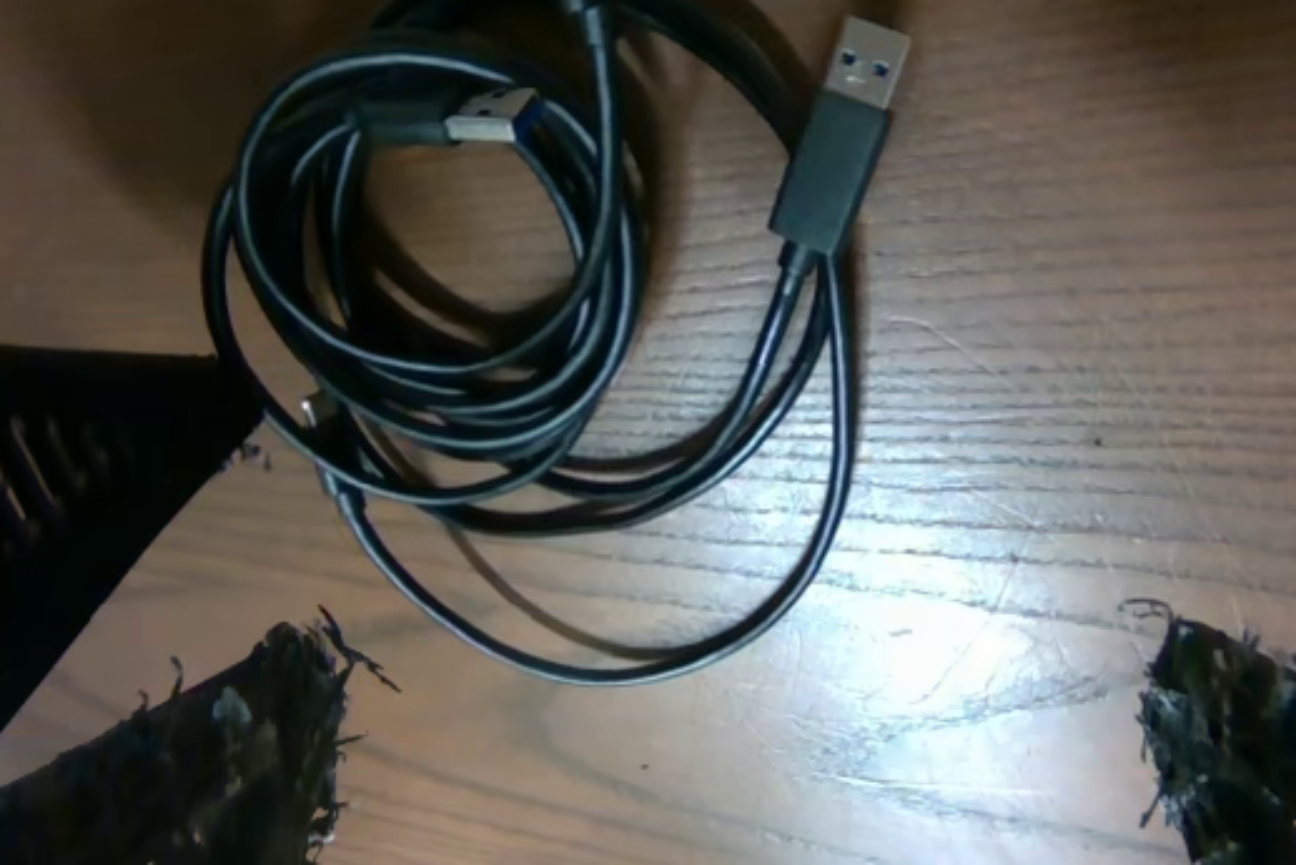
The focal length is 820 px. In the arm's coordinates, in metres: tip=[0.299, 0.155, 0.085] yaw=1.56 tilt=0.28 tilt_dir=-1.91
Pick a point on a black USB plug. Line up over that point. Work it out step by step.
Black USB plug: at (823, 169)
Spot straight below the gripper: (835, 432)
Error right in the picture ≈ -0.003 m
Error up in the picture ≈ 0.057 m
Picture right, in the arm's axes = (cos(yaw), sin(yaw)) = (cos(1.56), sin(1.56)) = (0.011, 1.000)
Picture up, in the arm's axes = (-sin(yaw), cos(yaw)) = (-1.000, 0.011)
Move = error right * picture right + error up * picture up = -0.003 * (0.011, 1.000) + 0.057 * (-1.000, 0.011) = (-0.057, -0.002) m
Goal = tip + move = (0.299, 0.155) + (-0.057, -0.002) = (0.242, 0.153) m
Distance to move = sqrt((-0.057)^2 + (-0.002)^2) = 0.057 m
Lined up already (within 0.02 m)? 0.057 >= 0.02, so no
